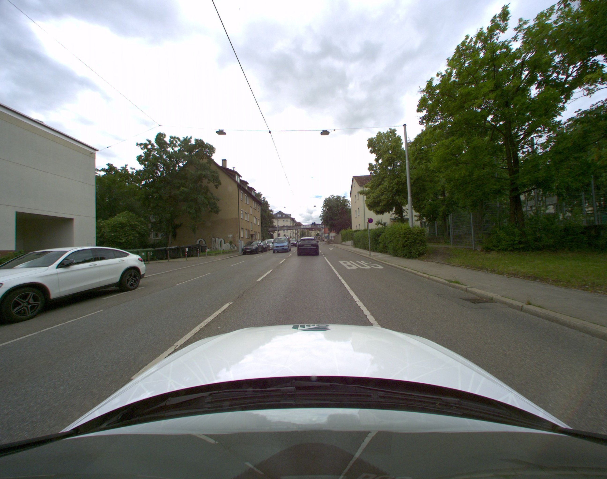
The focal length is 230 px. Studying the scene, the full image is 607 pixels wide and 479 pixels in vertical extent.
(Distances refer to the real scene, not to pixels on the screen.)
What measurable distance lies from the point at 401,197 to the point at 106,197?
38041 millimetres

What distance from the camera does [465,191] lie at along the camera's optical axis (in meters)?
12.9

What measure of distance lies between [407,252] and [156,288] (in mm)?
12993

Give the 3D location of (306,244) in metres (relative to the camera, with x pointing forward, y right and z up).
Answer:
(19.62, -0.13, -0.53)

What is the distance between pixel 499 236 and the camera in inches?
442

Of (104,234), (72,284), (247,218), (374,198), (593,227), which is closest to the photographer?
(72,284)

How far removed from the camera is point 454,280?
690 cm

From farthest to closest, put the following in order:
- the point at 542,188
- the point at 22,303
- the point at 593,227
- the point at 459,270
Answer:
1. the point at 593,227
2. the point at 542,188
3. the point at 459,270
4. the point at 22,303

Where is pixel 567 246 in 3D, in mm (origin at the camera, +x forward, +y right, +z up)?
(10016, 11463, -359)

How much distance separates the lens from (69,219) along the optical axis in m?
17.3

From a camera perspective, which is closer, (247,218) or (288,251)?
(288,251)

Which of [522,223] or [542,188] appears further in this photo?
[522,223]

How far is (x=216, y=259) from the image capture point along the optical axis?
69.7ft

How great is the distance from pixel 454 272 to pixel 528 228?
562 centimetres

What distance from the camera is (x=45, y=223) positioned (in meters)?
17.6

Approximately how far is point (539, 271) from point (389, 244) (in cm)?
1038

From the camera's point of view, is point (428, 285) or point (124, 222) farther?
point (124, 222)

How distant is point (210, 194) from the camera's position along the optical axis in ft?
102

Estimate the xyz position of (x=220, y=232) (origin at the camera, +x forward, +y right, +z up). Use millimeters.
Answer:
(32935, -12714, 838)

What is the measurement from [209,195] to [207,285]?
28.6 m

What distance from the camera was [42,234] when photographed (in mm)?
17515

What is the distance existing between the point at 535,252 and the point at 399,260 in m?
5.68

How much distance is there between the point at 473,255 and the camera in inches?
433
